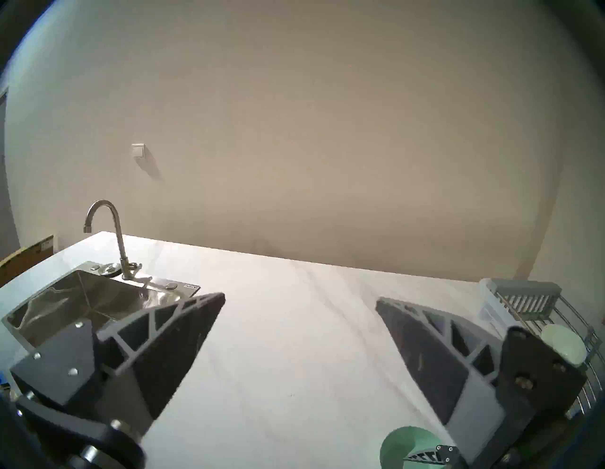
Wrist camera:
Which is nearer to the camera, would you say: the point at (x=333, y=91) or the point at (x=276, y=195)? The point at (x=333, y=91)
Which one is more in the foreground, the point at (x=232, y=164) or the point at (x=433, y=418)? The point at (x=433, y=418)
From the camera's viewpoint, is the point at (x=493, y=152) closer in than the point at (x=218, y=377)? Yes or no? No
